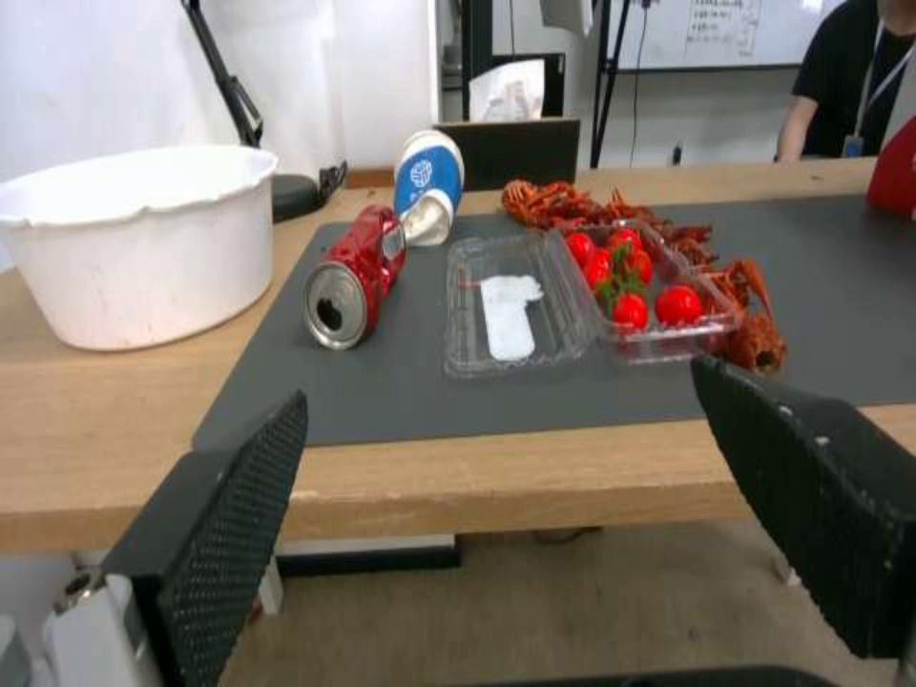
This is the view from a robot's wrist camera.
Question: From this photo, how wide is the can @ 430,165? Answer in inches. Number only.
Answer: 3.3

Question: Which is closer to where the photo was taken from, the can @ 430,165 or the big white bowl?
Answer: big white bowl

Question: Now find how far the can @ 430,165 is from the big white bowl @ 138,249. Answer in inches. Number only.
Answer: 12.8

